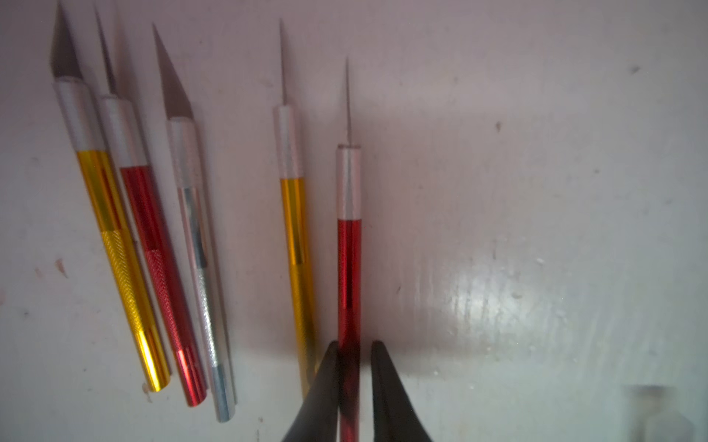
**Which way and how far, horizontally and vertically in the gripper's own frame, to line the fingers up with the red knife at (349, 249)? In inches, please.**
0.1 left, then 1.7 up

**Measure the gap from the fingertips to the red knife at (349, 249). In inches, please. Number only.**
1.7

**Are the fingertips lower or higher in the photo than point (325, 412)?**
higher

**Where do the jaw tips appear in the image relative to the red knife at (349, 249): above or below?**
below

